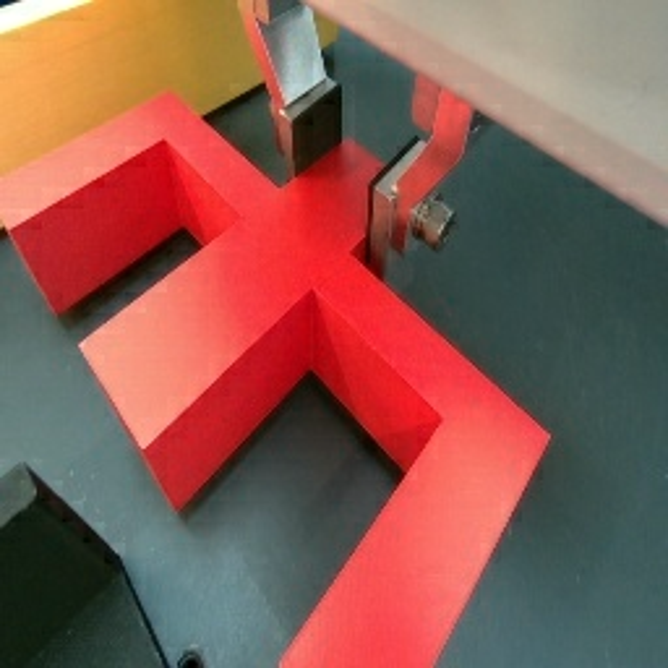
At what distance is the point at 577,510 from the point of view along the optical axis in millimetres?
123

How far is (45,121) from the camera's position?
0.498 feet

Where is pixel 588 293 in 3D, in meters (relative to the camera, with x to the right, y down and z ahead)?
(0.106, -0.012, 0.164)

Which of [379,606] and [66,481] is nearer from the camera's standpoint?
[379,606]

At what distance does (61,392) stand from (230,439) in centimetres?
6.0

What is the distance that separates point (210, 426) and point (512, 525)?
0.091m

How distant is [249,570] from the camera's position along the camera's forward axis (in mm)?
111

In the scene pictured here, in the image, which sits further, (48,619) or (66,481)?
(66,481)

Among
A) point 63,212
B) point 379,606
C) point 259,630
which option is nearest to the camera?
point 379,606

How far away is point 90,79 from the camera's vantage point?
0.156 meters

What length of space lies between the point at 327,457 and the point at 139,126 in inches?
4.53

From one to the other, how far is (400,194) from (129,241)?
109 millimetres

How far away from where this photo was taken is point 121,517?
11.5cm

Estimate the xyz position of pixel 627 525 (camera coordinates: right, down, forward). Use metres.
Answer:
(0.091, 0.044, 0.122)

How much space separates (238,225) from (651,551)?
145 millimetres

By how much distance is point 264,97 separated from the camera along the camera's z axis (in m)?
0.213

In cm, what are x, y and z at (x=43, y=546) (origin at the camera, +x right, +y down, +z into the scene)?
(-5.2, 3.0, 7.4)

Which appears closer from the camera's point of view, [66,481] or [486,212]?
[66,481]

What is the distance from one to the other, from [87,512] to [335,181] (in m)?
0.109

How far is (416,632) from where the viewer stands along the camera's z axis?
3.09 inches

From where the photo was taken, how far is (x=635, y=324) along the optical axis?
158mm

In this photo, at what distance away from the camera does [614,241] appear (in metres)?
0.179

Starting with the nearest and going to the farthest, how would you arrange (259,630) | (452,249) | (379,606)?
(379,606) < (259,630) < (452,249)
